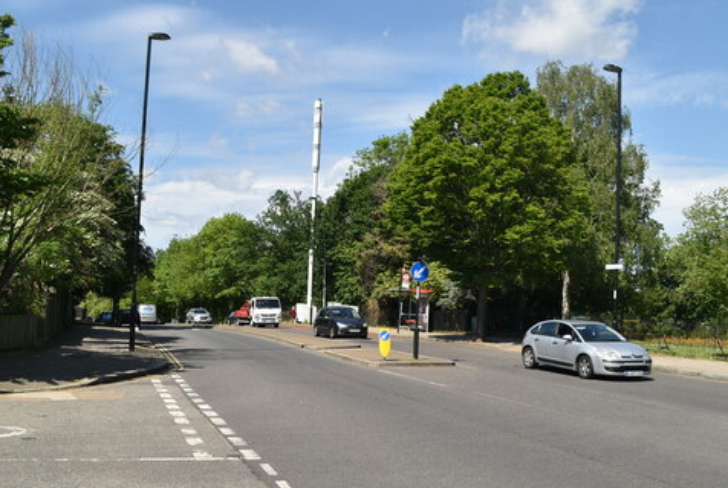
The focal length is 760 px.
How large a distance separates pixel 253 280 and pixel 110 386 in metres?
63.9

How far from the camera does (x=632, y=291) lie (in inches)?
1827

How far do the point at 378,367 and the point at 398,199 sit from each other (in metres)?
17.9

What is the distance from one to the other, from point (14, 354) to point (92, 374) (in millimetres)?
4857

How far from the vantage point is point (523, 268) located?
36534 mm

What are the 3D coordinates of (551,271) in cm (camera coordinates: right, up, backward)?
(895, -133, -3690)

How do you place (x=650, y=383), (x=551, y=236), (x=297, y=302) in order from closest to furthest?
(x=650, y=383) < (x=551, y=236) < (x=297, y=302)

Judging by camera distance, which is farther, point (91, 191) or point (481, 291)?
point (481, 291)

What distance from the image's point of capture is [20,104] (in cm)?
1997

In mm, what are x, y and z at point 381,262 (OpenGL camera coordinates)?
(1280, -1359, -56144)

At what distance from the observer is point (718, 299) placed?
25.6 meters

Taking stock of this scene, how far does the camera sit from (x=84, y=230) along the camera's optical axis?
26.9 metres

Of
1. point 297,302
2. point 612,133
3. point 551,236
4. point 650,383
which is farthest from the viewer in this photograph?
point 297,302

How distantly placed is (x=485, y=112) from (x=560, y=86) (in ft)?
50.9

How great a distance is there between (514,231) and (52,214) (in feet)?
65.1

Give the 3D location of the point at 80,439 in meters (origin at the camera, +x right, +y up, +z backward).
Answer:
(-3.51, -2.42, -9.25)

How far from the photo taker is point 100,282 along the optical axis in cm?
4584

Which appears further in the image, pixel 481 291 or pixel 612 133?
pixel 612 133

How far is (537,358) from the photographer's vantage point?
21.9 m

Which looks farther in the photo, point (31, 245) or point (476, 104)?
point (476, 104)

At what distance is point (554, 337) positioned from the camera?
834 inches

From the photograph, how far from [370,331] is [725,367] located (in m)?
29.7

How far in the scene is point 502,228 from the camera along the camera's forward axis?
36044 mm
